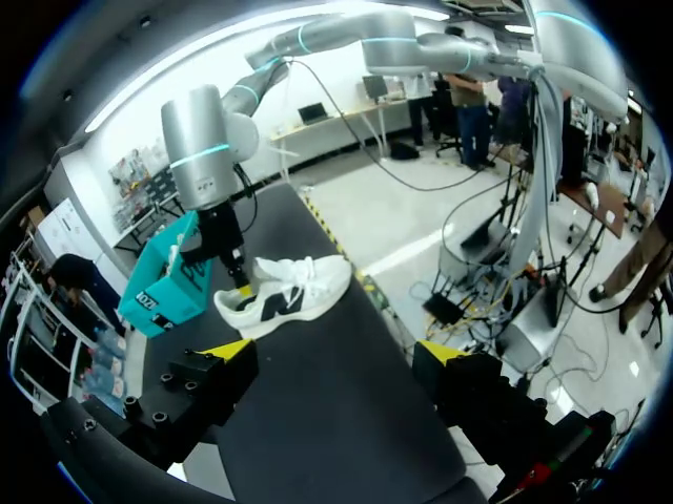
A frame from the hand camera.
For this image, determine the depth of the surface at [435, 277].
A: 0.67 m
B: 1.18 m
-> B
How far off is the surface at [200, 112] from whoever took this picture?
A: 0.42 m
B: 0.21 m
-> B
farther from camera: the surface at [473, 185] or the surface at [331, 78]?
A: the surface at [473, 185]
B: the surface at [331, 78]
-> B
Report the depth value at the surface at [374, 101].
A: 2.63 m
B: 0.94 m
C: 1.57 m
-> A
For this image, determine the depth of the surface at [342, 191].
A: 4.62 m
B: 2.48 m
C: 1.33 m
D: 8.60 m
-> B
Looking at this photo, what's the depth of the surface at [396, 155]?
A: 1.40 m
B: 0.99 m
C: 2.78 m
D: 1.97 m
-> C
